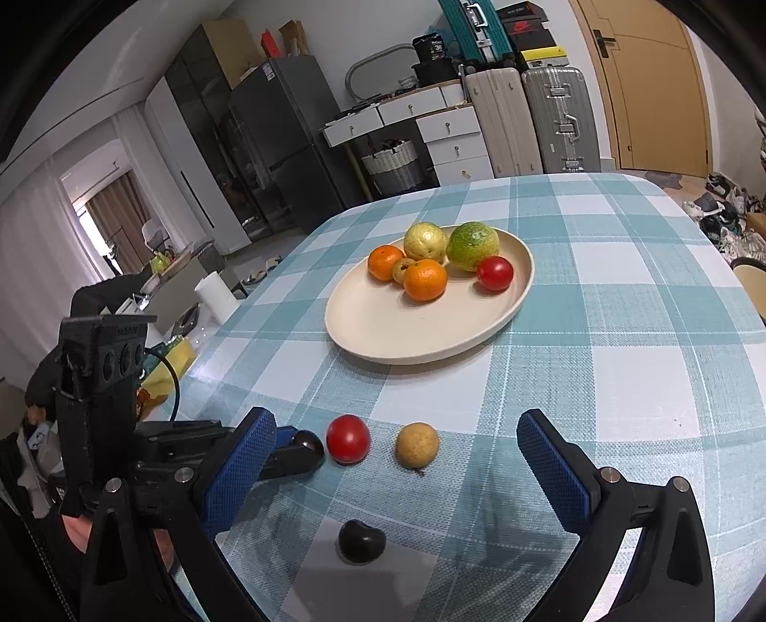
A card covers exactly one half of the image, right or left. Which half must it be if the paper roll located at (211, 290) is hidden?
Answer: Left.
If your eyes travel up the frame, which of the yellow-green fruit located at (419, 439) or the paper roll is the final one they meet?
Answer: The paper roll.
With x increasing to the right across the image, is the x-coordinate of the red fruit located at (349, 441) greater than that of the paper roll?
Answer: Yes.
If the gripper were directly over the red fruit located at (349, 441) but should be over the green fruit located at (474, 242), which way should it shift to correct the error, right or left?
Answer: Right.
